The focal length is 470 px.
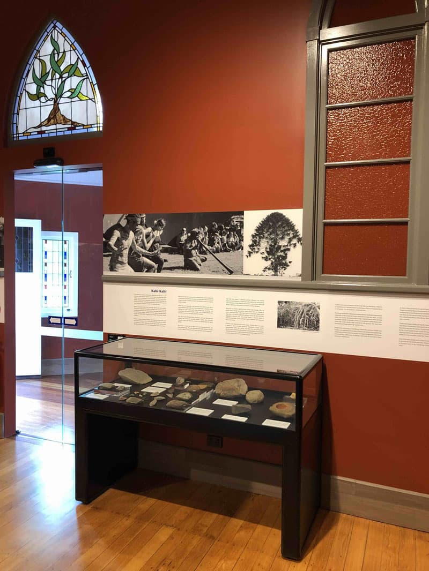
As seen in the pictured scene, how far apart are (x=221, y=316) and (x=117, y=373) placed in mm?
773

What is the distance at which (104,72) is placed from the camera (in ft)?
11.3

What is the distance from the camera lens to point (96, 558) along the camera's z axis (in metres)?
2.41

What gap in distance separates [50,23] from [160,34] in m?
1.06

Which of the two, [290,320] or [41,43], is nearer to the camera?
[290,320]

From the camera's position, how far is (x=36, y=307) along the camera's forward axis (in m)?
4.08

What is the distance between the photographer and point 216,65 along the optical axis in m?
3.09

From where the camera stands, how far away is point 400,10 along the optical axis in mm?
2627

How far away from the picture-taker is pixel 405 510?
109 inches

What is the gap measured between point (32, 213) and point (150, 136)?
52.7 inches

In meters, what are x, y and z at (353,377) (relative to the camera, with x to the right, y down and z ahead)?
(0.84, 0.56, 2.87)

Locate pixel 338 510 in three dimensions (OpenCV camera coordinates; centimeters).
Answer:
(76, 139, 291)

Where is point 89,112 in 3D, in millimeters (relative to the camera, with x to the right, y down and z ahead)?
(-949, -1311, 3588)

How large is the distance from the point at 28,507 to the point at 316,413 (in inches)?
72.8

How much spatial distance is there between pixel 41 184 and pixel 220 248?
1.78 m

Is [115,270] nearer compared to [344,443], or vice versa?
[344,443]

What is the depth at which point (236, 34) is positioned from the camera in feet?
9.87

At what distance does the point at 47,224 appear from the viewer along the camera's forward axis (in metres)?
3.92

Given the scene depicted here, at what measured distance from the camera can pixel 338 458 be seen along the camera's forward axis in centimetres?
293

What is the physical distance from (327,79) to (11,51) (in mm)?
2617
